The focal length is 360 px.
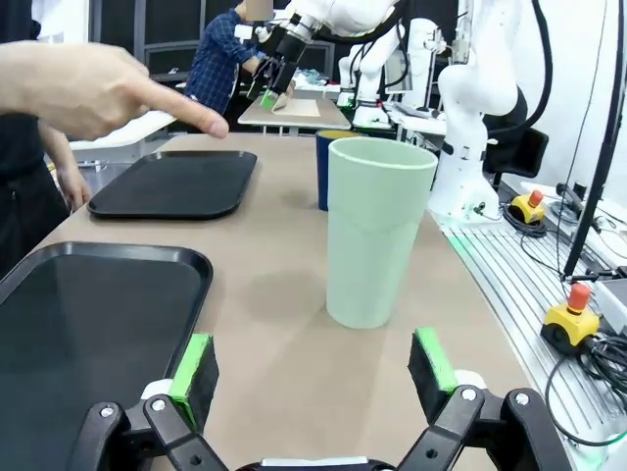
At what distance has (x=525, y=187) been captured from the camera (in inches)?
42.04

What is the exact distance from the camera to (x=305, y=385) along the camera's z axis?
259 millimetres

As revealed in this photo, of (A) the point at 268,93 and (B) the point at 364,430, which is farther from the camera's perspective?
(A) the point at 268,93

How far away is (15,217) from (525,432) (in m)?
0.617

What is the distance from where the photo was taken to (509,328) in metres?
0.530

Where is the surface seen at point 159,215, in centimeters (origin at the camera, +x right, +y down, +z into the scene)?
(-22.0, -3.7, 47.6)

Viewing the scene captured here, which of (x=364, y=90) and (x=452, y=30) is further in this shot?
(x=452, y=30)

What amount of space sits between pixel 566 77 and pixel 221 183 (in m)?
3.228

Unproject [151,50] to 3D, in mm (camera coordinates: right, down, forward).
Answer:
(-2114, -2492, 3849)

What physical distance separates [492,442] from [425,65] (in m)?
3.278

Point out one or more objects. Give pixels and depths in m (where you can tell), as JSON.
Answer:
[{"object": "tumbler", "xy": [378, 232], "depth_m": 0.265}, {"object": "mug", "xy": [322, 172]}]

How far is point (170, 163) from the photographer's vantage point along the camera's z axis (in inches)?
27.42

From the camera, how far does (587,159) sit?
2192mm

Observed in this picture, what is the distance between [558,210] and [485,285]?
1.630 feet

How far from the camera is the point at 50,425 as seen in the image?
0.602 ft

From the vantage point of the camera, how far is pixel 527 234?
857 millimetres

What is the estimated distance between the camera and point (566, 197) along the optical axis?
90.4cm

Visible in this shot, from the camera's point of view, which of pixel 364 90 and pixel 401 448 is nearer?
pixel 401 448
